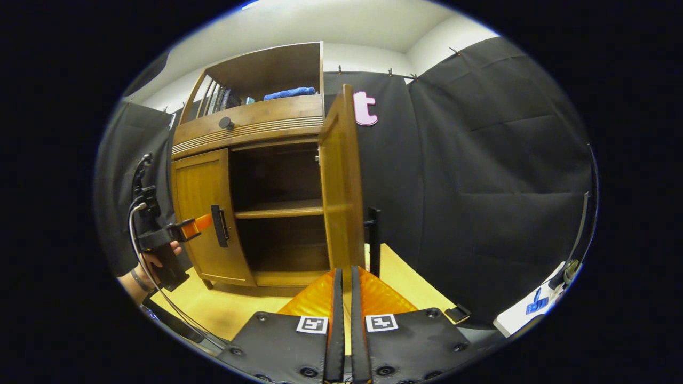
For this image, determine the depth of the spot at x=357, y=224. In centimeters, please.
The distance from the camera to the spot at x=357, y=224 is 17.7 cm.
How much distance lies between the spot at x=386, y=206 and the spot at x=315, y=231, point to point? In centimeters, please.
Between the spot at x=386, y=206 and the spot at x=315, y=231, the distance is 49.0 cm.
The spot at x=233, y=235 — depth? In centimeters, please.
The range from the camera to the spot at x=233, y=235 is 45.6 cm.
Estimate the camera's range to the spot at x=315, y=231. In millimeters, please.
The camera is separated from the spot at x=315, y=231 by 873 mm.
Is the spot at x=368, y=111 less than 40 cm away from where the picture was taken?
No
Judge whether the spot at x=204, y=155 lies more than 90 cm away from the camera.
No
